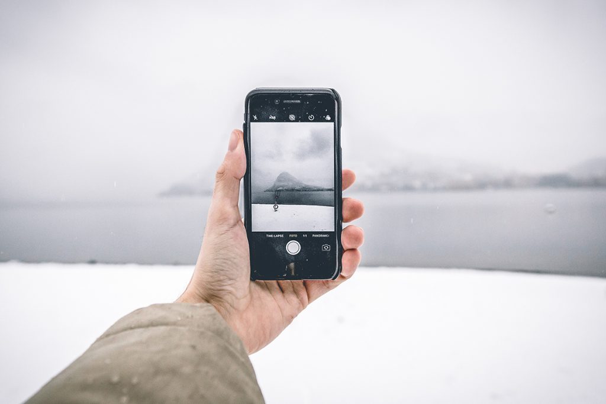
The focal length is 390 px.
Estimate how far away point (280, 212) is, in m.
0.287
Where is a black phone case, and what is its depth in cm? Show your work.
Location: (337, 168)
Endpoints: (282, 90), (317, 278)
Apparent size = sqrt((317 - 282)**2 + (278 - 90)**2) = 191 px
Physical size ~ 14.1 cm
Distance from the camera = focal length * physical size / apparent size = 390 * 14.1 / 191 = 28.8 cm
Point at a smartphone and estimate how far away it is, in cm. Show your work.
Location: (293, 183)
Endpoints: (293, 89), (295, 279)
Apparent size = sqrt((295 - 293)**2 + (279 - 89)**2) = 190 px
Physical size ~ 14.0 cm
Distance from the camera = focal length * physical size / apparent size = 390 * 14.0 / 190 = 28.7 cm
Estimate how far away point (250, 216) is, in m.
0.286
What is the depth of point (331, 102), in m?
0.292
